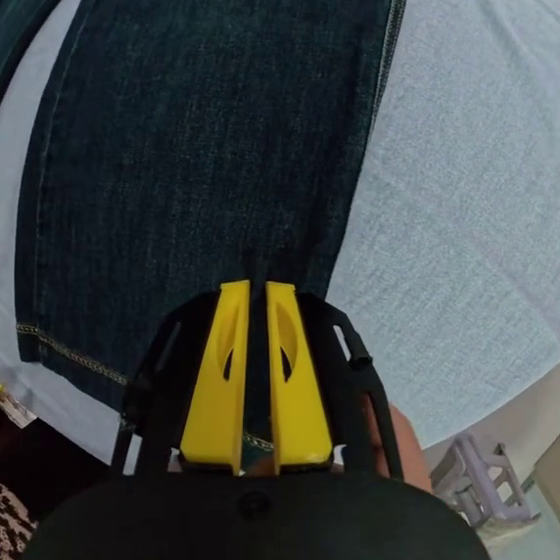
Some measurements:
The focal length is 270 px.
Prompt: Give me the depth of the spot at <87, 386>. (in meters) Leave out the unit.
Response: 0.198

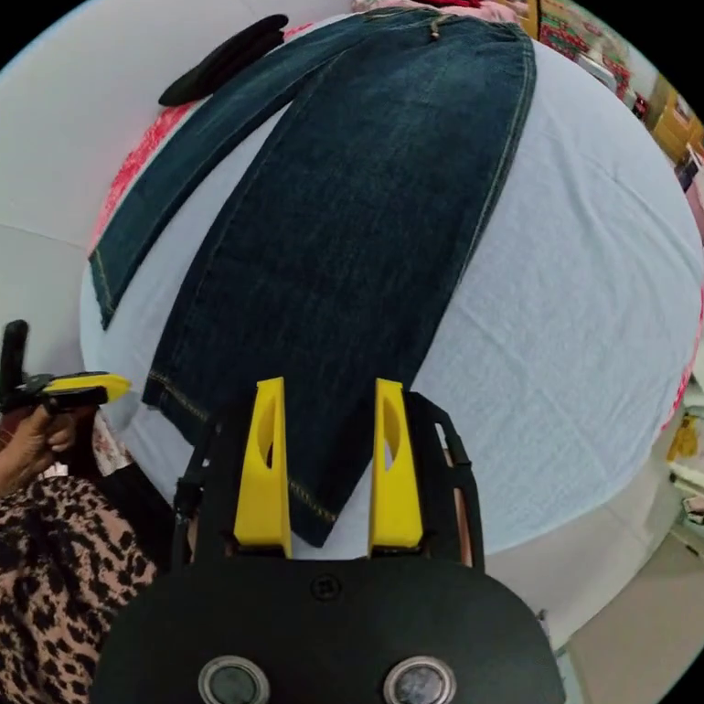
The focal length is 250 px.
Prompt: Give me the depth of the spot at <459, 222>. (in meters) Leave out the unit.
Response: 0.191

